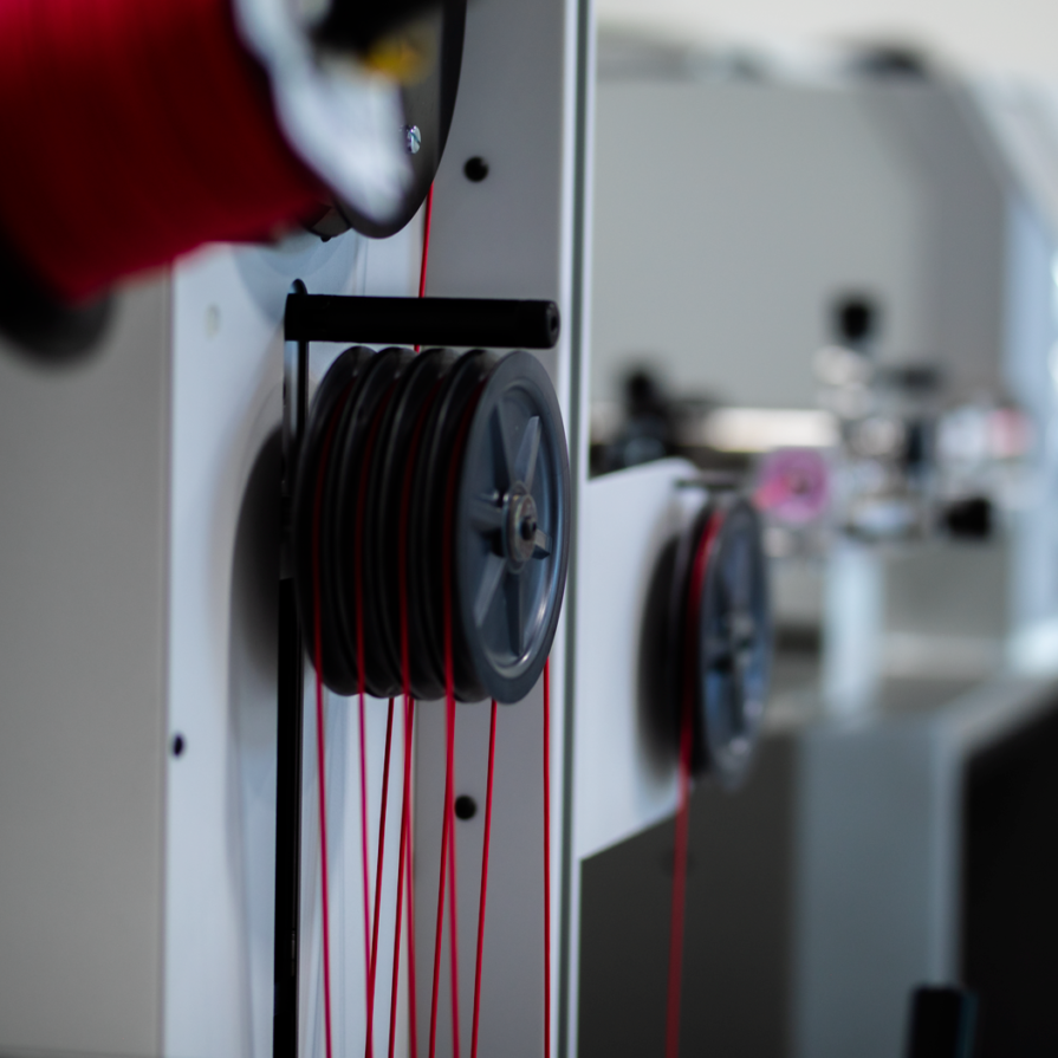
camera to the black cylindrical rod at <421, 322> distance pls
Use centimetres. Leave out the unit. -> 66.4
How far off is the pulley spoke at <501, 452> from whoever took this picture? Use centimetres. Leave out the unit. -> 66.8
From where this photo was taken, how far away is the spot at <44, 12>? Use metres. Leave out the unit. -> 0.505
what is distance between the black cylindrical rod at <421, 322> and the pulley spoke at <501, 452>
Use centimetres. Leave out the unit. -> 4.4
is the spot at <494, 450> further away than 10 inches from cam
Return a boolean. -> true
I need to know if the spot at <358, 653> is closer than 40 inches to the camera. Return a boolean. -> true
